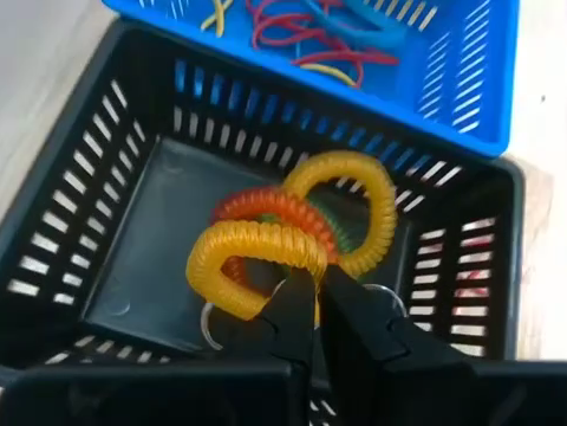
The distance between the lens and the black basket at [44, 256] is 113 mm.
The image puts the spot at pixel [52, 378] at a depth of 34 mm.
The z-distance from the camera to the spot at pixel [157, 162] is 166 mm.
The spot at pixel [152, 110] has a depth from the camera of 154 mm.
The spot at pixel [52, 378] lies at a distance from the black basket at [44, 256] of about 93 mm.
Of the spot at pixel [129, 210] and the spot at pixel [80, 83], the more distant from the viewpoint is the spot at pixel [129, 210].
In camera coordinates, the spot at pixel [529, 291] has a depth of 195 mm.
The distance from the camera to the spot at pixel [437, 255] is 163 mm.
